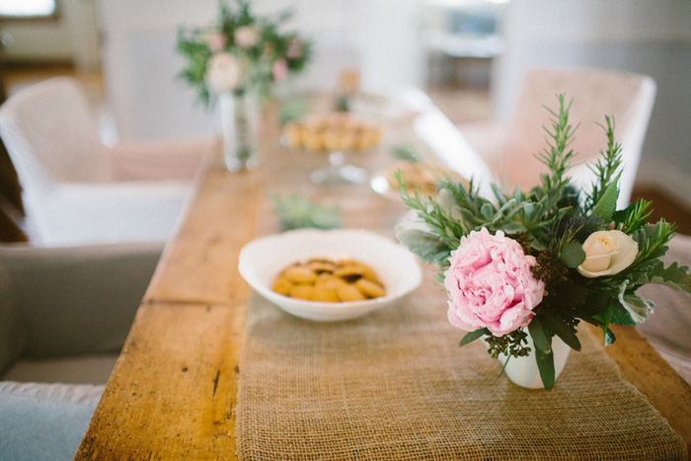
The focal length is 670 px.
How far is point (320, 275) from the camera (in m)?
0.88
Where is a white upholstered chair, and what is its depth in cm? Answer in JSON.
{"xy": [583, 112], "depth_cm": 164.7}
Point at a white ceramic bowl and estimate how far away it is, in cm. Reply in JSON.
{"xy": [330, 247], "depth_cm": 97.3}
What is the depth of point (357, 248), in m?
0.97
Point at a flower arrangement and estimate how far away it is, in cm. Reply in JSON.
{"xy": [543, 253], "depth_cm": 64.8}
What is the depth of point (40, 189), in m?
1.41
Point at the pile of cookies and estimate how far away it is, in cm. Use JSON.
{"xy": [329, 281], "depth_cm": 86.1}
